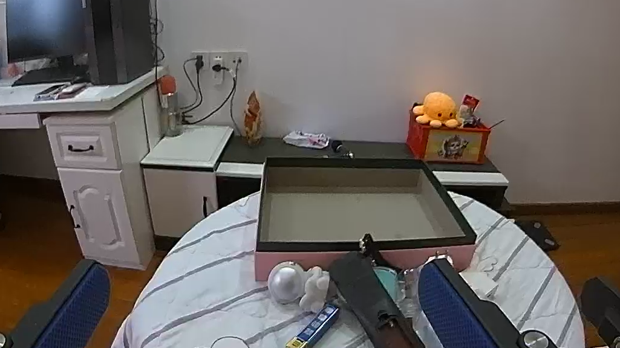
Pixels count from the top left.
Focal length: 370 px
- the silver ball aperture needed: 4 centimetres
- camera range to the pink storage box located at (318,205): 60 centimetres
